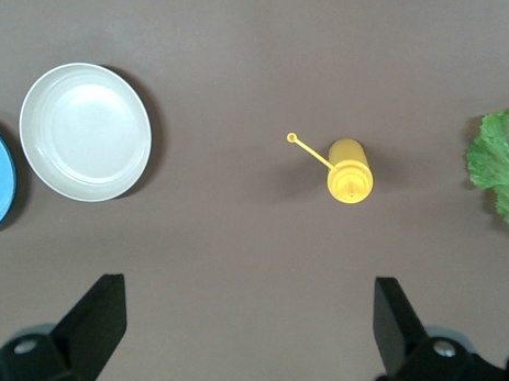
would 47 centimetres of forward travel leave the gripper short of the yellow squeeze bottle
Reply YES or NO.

NO

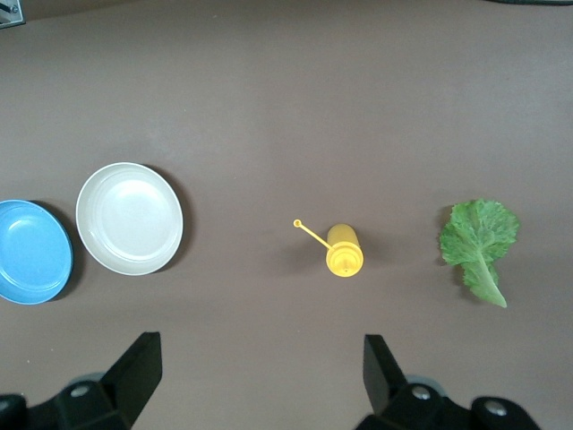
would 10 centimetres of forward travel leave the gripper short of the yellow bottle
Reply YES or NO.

YES

